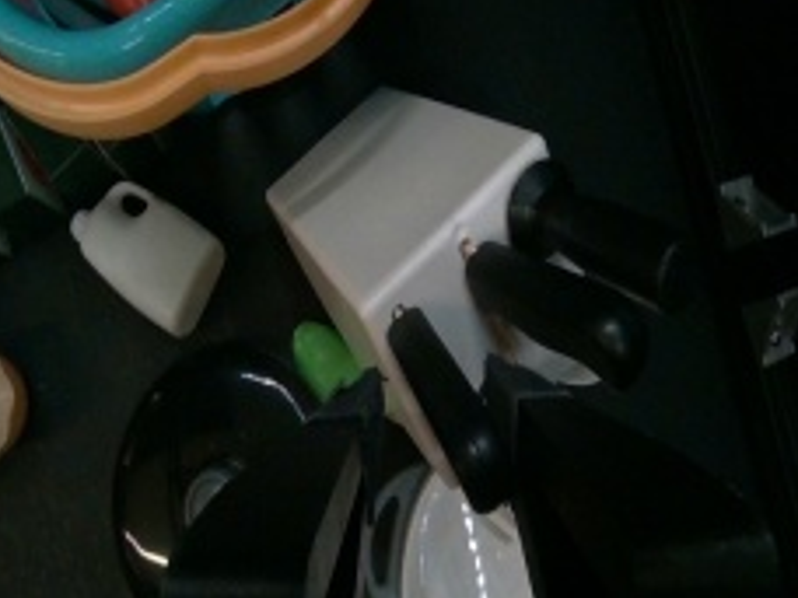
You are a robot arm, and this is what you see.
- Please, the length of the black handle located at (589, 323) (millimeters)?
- 56 millimeters
